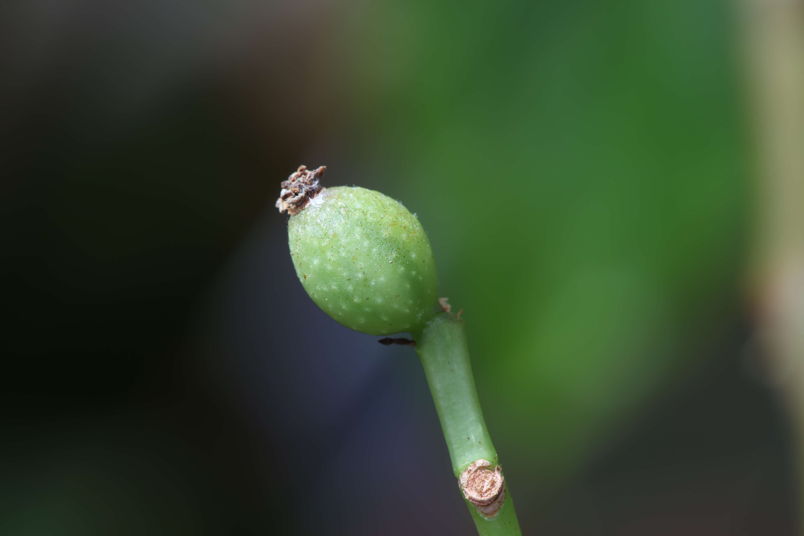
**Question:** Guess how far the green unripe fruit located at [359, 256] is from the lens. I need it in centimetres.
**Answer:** 4.0 centimetres

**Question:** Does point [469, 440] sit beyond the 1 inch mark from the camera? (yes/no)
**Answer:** Yes

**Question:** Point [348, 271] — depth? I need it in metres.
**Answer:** 0.040 metres

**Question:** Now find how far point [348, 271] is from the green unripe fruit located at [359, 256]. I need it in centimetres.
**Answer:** 0.1 centimetres

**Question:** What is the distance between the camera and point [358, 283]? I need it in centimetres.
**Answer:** 4.0 centimetres

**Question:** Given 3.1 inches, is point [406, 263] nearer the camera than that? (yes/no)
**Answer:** Yes

